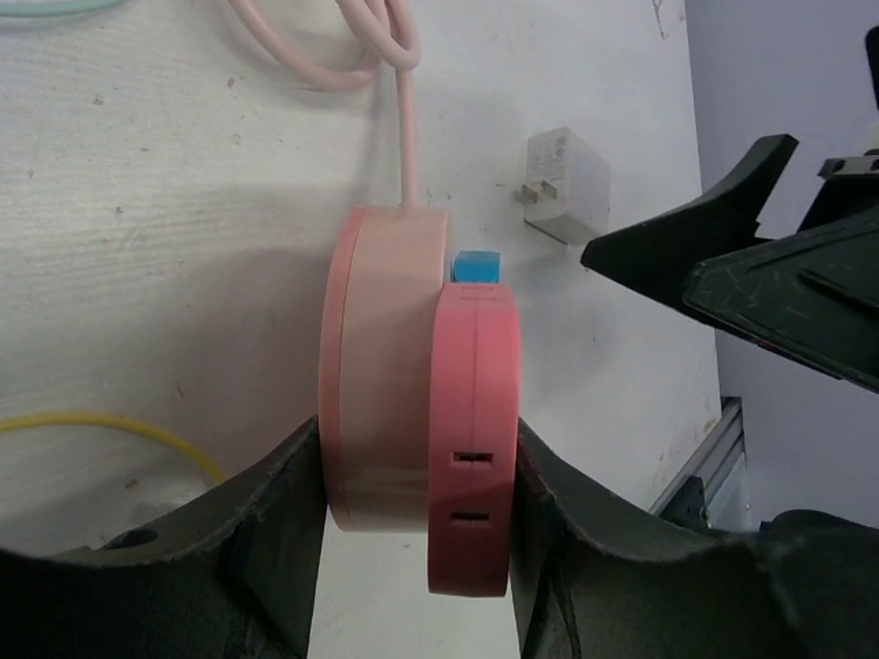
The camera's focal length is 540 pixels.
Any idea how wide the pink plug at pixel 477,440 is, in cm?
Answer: 1.8 centimetres
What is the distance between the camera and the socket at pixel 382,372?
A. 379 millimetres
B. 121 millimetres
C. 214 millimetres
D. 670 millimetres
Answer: B.
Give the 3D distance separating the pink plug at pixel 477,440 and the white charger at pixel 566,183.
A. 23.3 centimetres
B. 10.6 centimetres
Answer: A.
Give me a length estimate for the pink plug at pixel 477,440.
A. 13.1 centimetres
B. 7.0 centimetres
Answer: B.
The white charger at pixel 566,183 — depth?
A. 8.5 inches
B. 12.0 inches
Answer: B.
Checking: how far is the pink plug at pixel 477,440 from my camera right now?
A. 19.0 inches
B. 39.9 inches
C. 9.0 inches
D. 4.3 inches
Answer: D.
